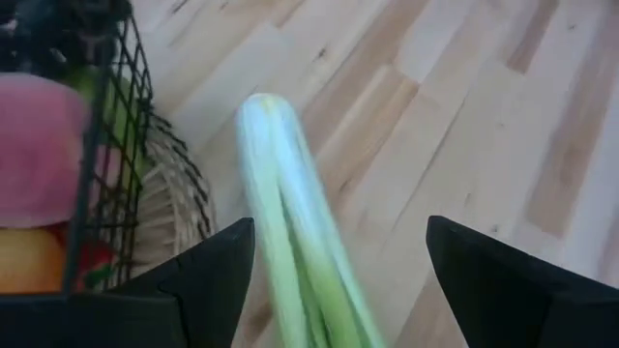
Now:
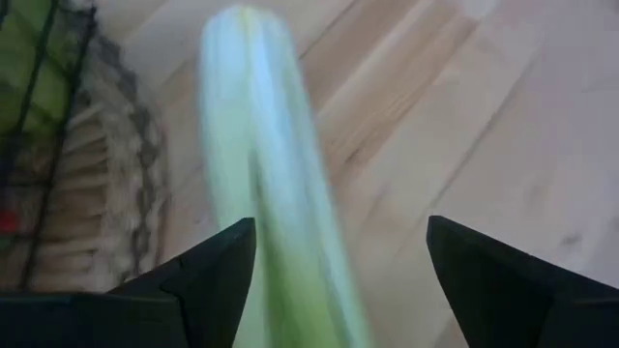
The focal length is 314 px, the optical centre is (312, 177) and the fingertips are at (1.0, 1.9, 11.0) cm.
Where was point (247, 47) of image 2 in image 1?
[270, 124]
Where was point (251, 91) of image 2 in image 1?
[275, 150]
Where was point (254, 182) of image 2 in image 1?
[283, 210]
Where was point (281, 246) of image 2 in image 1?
[306, 251]
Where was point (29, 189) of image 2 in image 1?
[117, 229]
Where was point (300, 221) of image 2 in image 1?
[316, 233]
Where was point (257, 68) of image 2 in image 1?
[277, 134]
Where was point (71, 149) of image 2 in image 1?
[145, 198]
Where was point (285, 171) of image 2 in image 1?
[303, 201]
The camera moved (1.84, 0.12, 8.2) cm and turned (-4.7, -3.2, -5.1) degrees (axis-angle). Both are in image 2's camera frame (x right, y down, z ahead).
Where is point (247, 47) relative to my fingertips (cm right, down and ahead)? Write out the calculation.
Same point in image 1: (270, 124)
Lens distortion: small
Without the rotation = (270, 124) rotated by (4.7, 3.2, 5.1) degrees = (293, 95)
Disparity in y = 95 − 47 = 48 px
Pixels from centre = 95 − 177 = -82 px
Depth = (focal length × move down − pixels from centre × move ahead) / disparity = (314 × 0.12 − (-82) × 8.2) / 48 = (37.68 − (-672.4)) / 48 = 710.08 / 48 = 14.8 cm
Right of the camera = (x − centre x) × depth / focal length = (247 − 312) × 14.8 / 314 = -3.1 cm
Down from the camera = (y − centre y) × depth / focal length = (47 − 177) × 14.8 / 314 = -6.1 cm
Offset = (right, down, depth) − fingertips = (-3.1, -6.1, 14.8) − (1.0, 1.9, 11.0) = (-4.1, -8.0, 3.8) cm
Between the fingers? no
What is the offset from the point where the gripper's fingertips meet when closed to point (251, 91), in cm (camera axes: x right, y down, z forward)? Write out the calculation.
Same point in image 1: (275, 150)
Lens distortion: small
Without the rotation = (275, 150) rotated by (4.7, 3.2, 5.1) degrees = (296, 122)
Disparity in x = 296 − 251 = 45 px
Pixels from centre = 296 − 312 = -16 px
Depth = (focal length × move right − pixels from centre × move ahead) / disparity = (314 × 1.84 − (-16) × 8.2) / 45 = (577.76 − (-131.2)) / 45 = 708.96 / 45 = 15.8 cm
Right of the camera = (x − centre x) × depth / focal length = (251 − 312) × 15.8 / 314 = -3.1 cm
Down from the camera = (y − centre y) × depth / focal length = (91 − 177) × 15.8 / 314 = -4.3 cm
Offset = (right, down, depth) − fingertips = (-3.1, -4.3, 15.8) − (1.0, 1.9, 11.0) = (-4.1, -6.2, 4.8) cm
Between the fingers? no
